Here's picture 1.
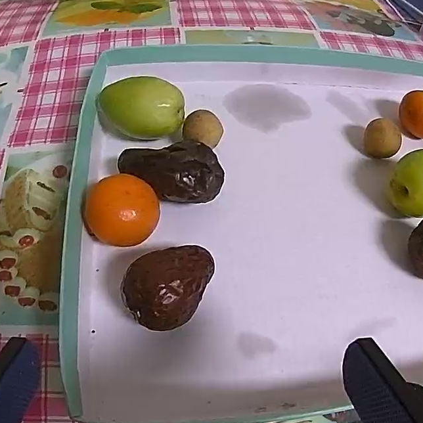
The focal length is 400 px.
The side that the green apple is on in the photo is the right.
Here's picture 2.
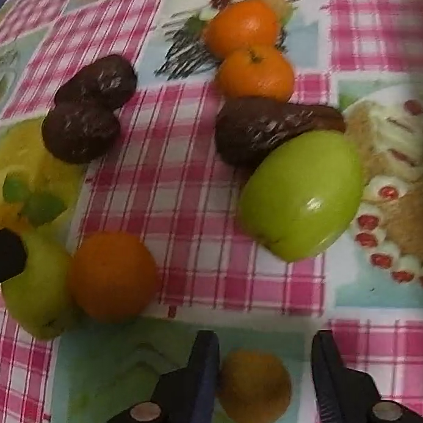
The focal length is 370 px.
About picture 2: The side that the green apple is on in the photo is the right.
